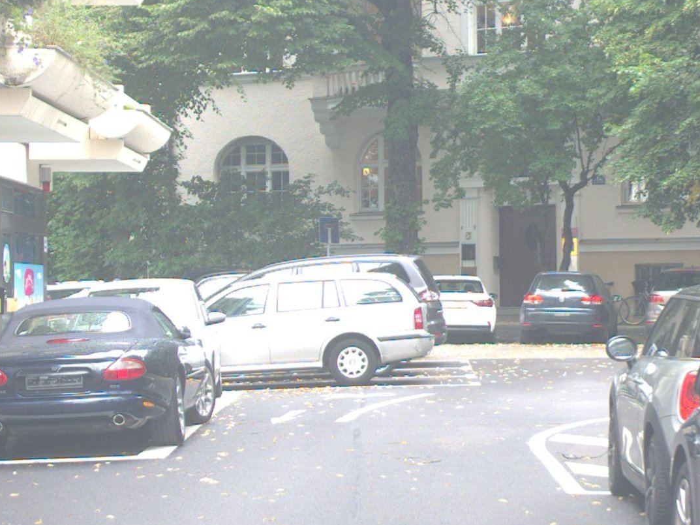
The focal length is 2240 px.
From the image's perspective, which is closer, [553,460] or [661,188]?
[553,460]

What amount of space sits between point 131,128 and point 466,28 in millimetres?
23588

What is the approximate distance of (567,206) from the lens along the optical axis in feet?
184

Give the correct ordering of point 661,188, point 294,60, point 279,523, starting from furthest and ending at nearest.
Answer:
point 294,60, point 661,188, point 279,523

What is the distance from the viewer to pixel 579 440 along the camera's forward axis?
18.9 meters

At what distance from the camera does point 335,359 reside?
28.6 meters

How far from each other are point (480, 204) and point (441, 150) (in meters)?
1.79

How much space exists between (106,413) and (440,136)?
39.6 metres

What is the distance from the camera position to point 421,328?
2865 cm

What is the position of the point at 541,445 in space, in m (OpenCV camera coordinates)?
(1.58, 1.50, 18.45)

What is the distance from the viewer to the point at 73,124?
1080 inches

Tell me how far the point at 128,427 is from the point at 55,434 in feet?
2.03

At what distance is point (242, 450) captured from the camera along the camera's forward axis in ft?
60.8

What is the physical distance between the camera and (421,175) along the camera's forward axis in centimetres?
5044

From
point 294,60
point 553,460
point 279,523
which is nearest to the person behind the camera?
point 279,523

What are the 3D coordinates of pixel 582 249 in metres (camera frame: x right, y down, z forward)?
(5.75, -0.32, 55.25)

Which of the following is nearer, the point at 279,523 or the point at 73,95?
the point at 279,523

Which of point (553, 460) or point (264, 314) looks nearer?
point (553, 460)

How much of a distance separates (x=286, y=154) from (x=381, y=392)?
34.0m

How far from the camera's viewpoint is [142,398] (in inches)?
709

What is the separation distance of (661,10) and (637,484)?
30.4m

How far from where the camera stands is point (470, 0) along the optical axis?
48671 millimetres

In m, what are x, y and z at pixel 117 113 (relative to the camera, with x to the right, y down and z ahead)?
(-3.11, -1.99, 30.02)
